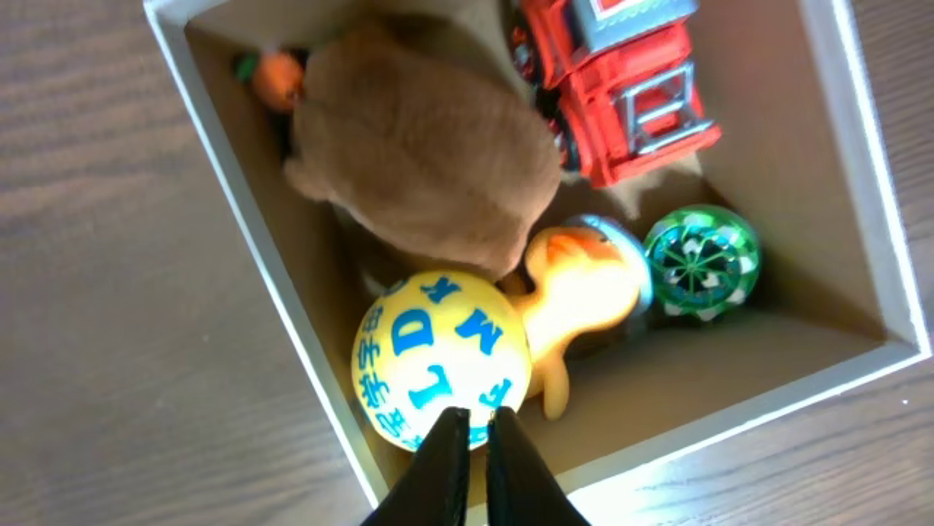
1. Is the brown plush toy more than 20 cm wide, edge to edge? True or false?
False.
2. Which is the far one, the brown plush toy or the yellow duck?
The yellow duck.
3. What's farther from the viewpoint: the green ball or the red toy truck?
The green ball.
